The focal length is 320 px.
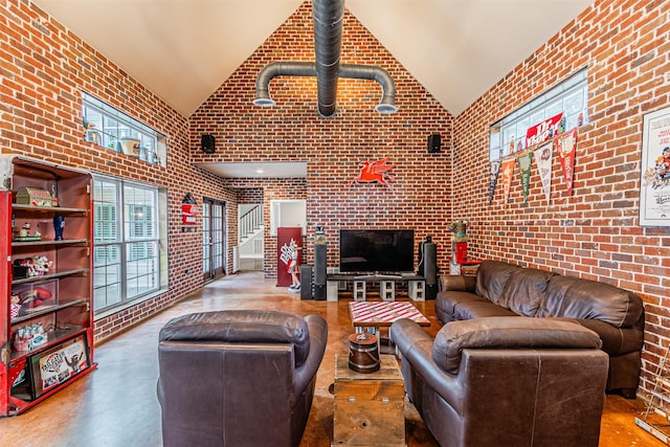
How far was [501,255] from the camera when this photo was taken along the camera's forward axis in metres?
4.36

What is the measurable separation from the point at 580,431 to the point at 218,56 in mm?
5839

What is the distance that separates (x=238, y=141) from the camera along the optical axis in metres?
5.81

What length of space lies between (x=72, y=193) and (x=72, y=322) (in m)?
1.21

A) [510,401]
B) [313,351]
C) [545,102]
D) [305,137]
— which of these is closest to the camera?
[510,401]

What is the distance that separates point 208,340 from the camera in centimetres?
162

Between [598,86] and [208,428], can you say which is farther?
[598,86]

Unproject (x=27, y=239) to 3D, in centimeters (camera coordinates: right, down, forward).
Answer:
(-244, 12, 251)

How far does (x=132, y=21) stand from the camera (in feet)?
11.5

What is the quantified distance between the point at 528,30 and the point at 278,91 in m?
3.89

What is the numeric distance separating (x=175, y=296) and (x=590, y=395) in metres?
5.55

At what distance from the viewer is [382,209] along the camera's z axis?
5.94 metres

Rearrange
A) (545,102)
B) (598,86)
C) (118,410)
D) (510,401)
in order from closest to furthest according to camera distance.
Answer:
(510,401) < (118,410) < (598,86) < (545,102)

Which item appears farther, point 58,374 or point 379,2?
point 379,2

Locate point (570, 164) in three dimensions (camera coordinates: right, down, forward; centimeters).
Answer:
(229, -57, 309)

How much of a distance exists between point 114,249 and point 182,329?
10.6 ft

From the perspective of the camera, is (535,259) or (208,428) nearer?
(208,428)

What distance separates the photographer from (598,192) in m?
2.77

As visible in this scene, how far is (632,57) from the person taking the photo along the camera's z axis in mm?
2447

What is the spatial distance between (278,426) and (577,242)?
3.06 metres

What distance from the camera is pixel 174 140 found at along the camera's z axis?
532cm

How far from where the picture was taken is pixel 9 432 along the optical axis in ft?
6.80

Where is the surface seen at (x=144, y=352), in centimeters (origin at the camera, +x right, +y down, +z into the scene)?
(-201, 136, 336)
